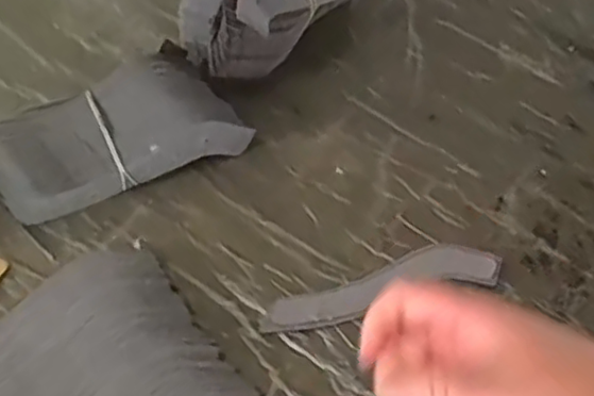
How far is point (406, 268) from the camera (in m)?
0.46
